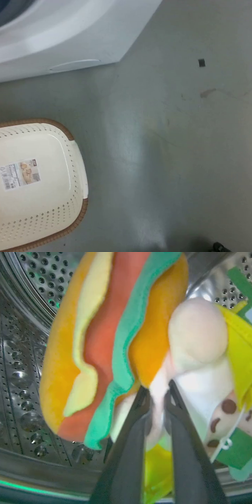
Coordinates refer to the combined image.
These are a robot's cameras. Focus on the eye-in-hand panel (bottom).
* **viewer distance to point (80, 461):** 15 centimetres
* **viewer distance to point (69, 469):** 14 centimetres
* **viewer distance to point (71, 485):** 13 centimetres
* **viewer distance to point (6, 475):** 12 centimetres
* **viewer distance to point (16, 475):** 12 centimetres
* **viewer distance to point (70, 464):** 15 centimetres
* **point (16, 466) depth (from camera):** 13 centimetres
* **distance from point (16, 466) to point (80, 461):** 4 centimetres
